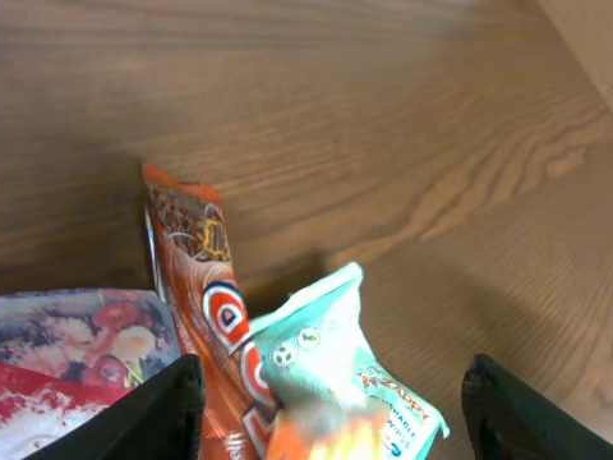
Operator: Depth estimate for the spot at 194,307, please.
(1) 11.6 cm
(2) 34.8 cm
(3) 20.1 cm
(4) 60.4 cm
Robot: 3
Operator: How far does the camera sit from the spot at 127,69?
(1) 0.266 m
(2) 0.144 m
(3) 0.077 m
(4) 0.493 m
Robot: 1
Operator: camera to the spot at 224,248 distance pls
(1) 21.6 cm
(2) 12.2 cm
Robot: 1
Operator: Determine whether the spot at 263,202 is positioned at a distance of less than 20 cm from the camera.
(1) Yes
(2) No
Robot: 2
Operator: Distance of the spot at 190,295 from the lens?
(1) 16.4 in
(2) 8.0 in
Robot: 2
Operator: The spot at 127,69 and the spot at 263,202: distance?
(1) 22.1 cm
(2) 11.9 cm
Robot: 2
